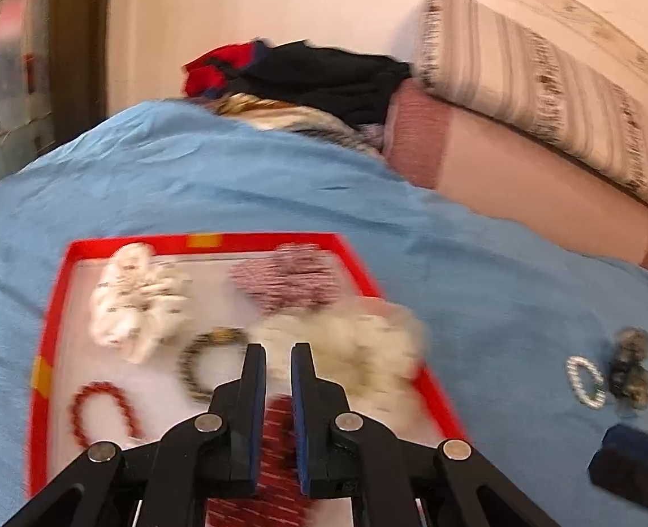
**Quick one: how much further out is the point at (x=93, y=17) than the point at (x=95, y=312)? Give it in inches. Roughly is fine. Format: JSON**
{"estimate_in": 18}

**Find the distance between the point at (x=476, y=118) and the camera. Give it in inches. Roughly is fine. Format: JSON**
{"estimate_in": 23}

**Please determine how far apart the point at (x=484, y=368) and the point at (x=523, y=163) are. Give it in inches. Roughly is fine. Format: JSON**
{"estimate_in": 19}

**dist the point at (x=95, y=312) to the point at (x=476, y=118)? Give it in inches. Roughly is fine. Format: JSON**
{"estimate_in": 27}

